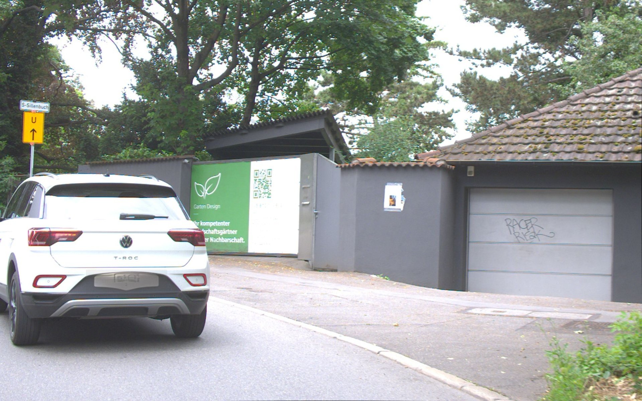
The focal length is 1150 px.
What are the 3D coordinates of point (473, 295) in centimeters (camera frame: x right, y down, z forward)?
(228, 145, 1694)

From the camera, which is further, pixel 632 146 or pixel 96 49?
pixel 96 49

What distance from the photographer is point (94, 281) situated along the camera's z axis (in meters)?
9.41

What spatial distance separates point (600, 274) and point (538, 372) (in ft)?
35.7

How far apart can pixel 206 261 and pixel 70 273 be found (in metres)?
1.16

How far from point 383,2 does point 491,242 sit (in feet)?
23.3

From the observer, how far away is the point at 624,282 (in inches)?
752

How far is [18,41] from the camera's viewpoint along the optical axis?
36013 millimetres

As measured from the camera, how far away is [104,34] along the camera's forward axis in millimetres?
39557

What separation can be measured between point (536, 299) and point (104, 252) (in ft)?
27.9

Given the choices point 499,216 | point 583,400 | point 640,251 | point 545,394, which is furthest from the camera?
point 499,216

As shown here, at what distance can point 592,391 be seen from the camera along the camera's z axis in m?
7.29

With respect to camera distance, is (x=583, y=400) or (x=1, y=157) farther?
(x=1, y=157)

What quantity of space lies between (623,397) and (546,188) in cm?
1278

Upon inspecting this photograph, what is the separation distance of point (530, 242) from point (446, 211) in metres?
1.82

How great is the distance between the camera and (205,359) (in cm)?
977

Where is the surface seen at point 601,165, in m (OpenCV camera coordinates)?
(4.65, -0.51, 18.86)

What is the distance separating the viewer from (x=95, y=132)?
31091mm

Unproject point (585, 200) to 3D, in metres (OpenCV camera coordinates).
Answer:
(4.59, 0.07, 19.68)

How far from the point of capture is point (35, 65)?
1475 inches

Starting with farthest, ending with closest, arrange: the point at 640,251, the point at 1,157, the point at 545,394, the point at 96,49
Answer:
the point at 96,49
the point at 1,157
the point at 640,251
the point at 545,394

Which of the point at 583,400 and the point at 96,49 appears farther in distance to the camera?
the point at 96,49

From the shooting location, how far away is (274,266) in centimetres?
2096
